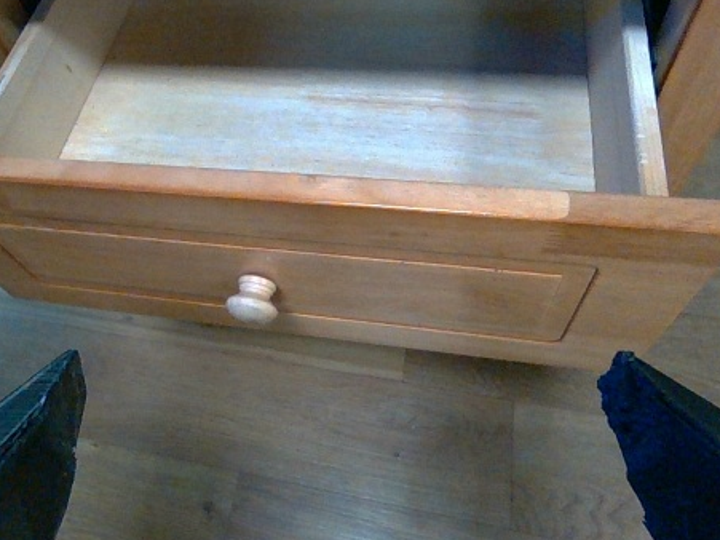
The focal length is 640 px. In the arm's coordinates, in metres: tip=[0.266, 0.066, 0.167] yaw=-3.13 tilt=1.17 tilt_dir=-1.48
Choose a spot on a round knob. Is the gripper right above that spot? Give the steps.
Round knob: at (251, 297)
Going straight down, the gripper lands: below the image
Gap right in the image ≈ -0.053 m
Gap up in the image ≈ 0.108 m
Image right, in the arm's axes = (cos(yaw), sin(yaw)) = (cos(-3.13), sin(-3.13)) = (-1.000, -0.012)
Image up, in the arm's axes = (-sin(yaw), cos(yaw)) = (0.012, -1.000)
Move = gap right × image right + gap up × image up = -0.053 × (-1.000, -0.012) + 0.108 × (0.012, -1.000) = (0.054, -0.107) m
Goal = tip + move = (0.266, 0.066) + (0.054, -0.107) = (0.320, -0.041) m
Length of the move = √(0.054² + (-0.107)²) = 0.120 m
Lined up (within 0.02 m)? 0.120 ≥ 0.02, so no
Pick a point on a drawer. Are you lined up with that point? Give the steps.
Drawer: at (296, 194)
Going straight down, the gripper lands: below the image
Gap right in the image ≈ -0.021 m
Gap up in the image ≈ 0.113 m
Image right, in the arm's axes = (cos(yaw), sin(yaw)) = (cos(-3.13), sin(-3.13)) = (-1.000, -0.012)
Image up, in the arm's axes = (-sin(yaw), cos(yaw)) = (0.012, -1.000)
Move = gap right × image right + gap up × image up = -0.021 × (-1.000, -0.012) + 0.113 × (0.012, -1.000) = (0.022, -0.113) m
Goal = tip + move = (0.266, 0.066) + (0.022, -0.113) = (0.288, -0.047) m
Length of the move = √(0.022² + (-0.113)²) = 0.115 m
Lined up (within 0.02 m)? 0.115 ≥ 0.02, so no
